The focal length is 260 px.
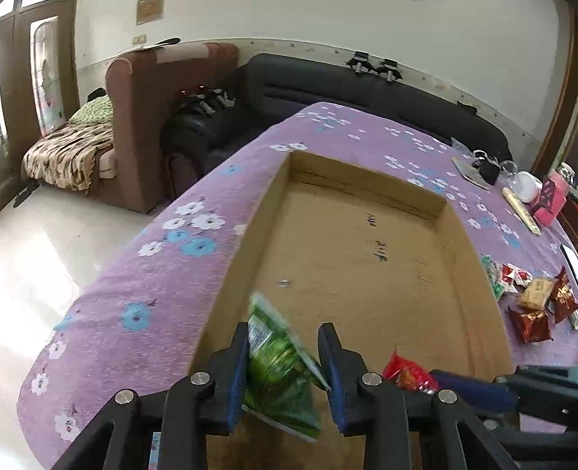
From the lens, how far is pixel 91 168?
1094 millimetres

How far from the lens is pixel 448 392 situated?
5.9cm

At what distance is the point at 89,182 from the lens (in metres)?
1.136

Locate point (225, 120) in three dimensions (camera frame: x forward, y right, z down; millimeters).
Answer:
(1205, -322, -601)

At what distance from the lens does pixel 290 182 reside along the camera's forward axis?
292mm

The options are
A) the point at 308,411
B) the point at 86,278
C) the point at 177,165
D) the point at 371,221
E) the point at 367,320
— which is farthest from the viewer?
the point at 177,165

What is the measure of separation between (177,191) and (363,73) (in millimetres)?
1294

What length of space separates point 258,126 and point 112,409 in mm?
1574

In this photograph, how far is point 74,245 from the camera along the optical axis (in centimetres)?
107.3

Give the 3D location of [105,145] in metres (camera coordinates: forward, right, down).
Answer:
(1.124, -1.035, -0.548)

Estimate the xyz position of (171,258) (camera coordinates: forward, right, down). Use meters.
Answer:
(0.180, -0.089, 0.016)

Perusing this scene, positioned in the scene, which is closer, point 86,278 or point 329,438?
point 329,438

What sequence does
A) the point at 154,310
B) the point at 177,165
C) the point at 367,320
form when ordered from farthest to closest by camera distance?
the point at 177,165 → the point at 367,320 → the point at 154,310

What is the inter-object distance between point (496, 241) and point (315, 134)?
13.82 inches

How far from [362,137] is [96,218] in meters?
1.506

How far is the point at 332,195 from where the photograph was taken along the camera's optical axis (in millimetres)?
286

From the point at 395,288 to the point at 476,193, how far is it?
386 millimetres

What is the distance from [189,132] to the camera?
1104 mm

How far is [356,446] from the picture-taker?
0.103 m

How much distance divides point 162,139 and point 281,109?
27.10 inches

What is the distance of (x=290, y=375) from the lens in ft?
0.283

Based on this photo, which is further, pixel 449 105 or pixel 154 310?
pixel 449 105
